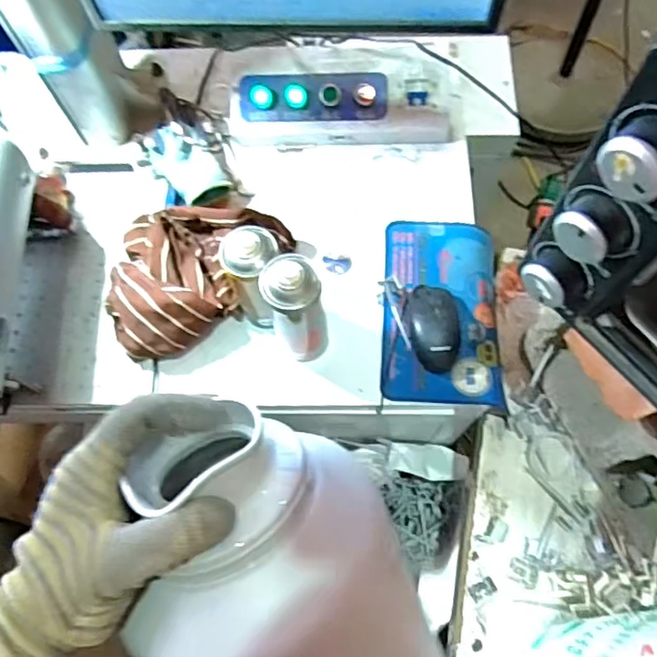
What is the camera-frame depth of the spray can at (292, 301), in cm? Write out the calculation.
Opposite edges: (278, 256), (316, 358)
Physical size across the line of sight ≈ 12.8 cm
Size in the image = √((316 - 278)² + (358 - 256)²) = 109 px
Focal length ≈ 580 px
Distance = focal length × physical size / size in the image = 580 × 12.8 / 109 = 68.1 cm
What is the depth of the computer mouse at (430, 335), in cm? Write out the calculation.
Opposite edges: (431, 286), (437, 374)
Physical size across the line of sight ≈ 11.4 cm
Size in the image = √((437 - 431)² + (374 - 286)²) = 88 px
Distance = focal length × physical size / size in the image = 580 × 11.4 / 88 = 75.1 cm
